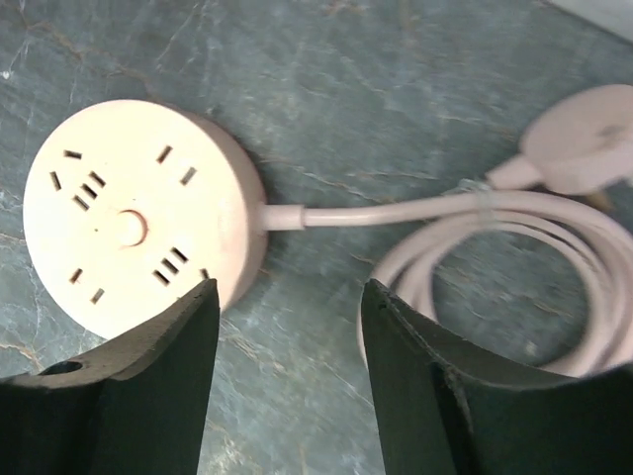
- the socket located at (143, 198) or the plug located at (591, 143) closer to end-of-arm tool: the socket
